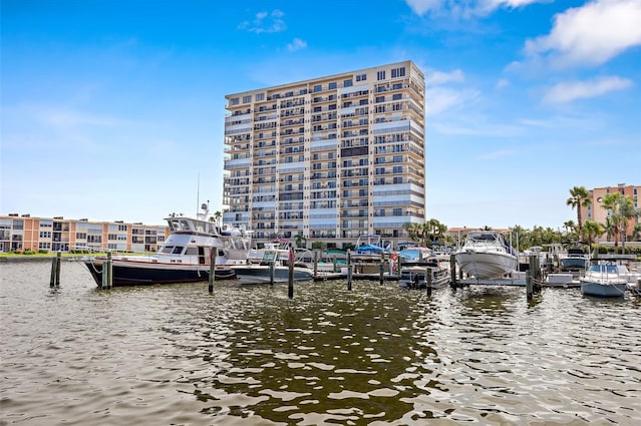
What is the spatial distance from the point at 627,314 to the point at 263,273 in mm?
26788

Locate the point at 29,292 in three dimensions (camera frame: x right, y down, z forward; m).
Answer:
(-21.22, 5.80, 31.10)

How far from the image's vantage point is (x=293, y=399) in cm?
957

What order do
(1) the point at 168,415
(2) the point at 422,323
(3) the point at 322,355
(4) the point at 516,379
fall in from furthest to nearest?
(2) the point at 422,323 → (3) the point at 322,355 → (4) the point at 516,379 → (1) the point at 168,415

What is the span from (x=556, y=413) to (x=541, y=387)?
5.50 feet

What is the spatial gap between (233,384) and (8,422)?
451cm

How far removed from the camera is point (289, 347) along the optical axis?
14355 mm

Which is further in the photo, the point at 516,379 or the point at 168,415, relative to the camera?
the point at 516,379

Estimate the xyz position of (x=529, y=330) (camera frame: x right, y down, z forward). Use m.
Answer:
(8.78, 4.95, 17.91)

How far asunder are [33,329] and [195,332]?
654 cm

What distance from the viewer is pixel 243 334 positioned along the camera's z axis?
16506mm

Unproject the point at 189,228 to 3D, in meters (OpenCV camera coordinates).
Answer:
(-12.52, 1.46, 40.61)

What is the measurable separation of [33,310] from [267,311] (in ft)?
40.0

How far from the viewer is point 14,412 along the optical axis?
344 inches

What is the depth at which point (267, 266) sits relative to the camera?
40540mm

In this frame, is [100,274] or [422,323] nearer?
[422,323]

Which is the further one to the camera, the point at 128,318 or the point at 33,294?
the point at 33,294

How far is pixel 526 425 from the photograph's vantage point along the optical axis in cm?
836

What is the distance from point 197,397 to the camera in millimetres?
9677

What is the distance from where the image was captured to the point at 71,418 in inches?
334

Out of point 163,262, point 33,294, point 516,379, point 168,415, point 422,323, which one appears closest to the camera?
point 168,415

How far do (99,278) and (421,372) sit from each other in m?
30.9

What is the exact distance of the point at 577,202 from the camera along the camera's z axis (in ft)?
240
